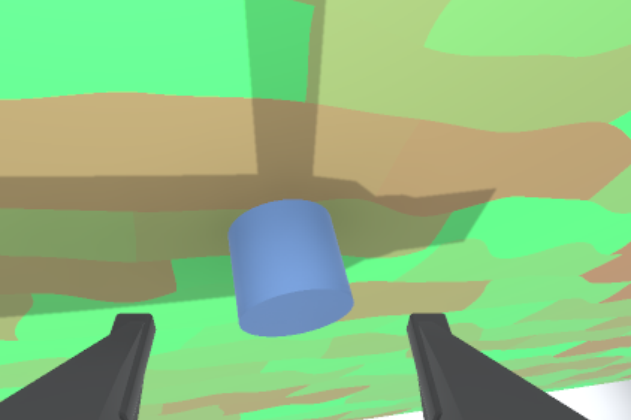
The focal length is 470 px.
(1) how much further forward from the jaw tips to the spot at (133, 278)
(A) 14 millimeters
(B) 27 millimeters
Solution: B
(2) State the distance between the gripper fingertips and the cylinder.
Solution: 17 millimeters
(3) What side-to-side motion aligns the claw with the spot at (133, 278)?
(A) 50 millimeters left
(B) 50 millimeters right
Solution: A
